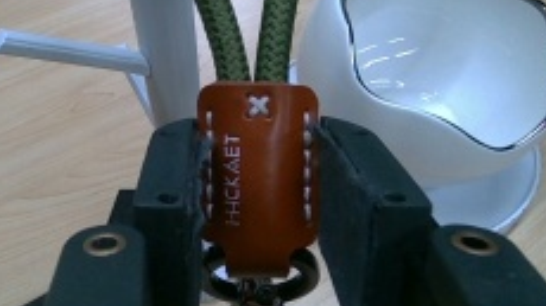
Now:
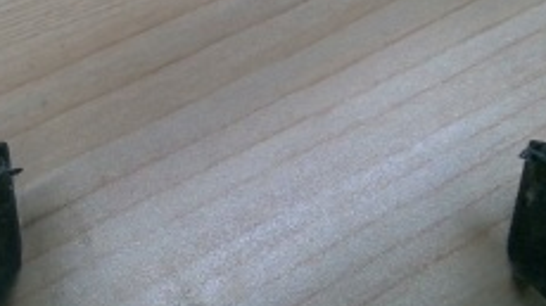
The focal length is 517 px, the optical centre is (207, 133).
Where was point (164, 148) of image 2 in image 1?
out of view
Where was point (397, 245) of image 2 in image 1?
out of view
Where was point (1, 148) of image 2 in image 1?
on the gripper
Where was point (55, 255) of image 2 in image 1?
out of view
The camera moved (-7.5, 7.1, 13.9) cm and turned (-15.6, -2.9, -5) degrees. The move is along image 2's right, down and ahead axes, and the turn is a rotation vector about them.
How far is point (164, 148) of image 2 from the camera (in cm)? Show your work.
Match in image 1: out of view, so can't triangulate
Depth ≈ 10.8 cm
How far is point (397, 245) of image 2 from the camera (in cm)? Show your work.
Match in image 1: out of view, so can't triangulate
Depth ≈ 9.8 cm
